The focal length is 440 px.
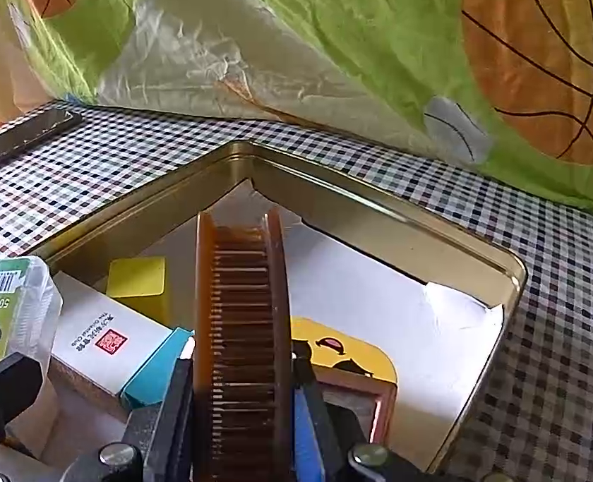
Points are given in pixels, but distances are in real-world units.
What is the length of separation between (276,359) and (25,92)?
60.7cm

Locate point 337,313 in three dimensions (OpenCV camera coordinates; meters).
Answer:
(0.022, 0.038, 0.225)

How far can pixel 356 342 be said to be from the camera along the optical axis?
17.2 centimetres

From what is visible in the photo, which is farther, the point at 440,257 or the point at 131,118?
the point at 131,118

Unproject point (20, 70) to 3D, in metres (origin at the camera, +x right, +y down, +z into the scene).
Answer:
(-0.373, -0.245, 0.481)

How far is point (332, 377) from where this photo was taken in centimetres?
13.8

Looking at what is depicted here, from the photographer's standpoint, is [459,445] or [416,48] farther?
[416,48]

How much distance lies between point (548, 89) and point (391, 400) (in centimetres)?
26.0

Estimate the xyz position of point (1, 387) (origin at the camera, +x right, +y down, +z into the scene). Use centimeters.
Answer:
(-7.9, 4.0, 9.3)

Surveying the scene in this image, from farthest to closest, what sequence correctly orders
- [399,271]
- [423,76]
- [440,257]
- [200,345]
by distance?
[423,76]
[399,271]
[440,257]
[200,345]

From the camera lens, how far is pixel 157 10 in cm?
36.4

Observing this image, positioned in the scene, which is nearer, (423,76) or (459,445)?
(459,445)

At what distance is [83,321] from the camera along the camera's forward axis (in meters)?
0.175

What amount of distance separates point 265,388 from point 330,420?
1.9cm

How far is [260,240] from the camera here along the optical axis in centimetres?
11.8

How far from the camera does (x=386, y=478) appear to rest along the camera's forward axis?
0.233ft

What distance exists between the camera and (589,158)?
0.921 feet

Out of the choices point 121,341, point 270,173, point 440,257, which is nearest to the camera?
point 121,341

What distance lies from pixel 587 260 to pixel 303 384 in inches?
11.06

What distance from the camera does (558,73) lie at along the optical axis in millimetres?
255

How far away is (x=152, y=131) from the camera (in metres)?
0.413

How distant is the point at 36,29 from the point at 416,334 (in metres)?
0.512

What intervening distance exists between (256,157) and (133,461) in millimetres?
227
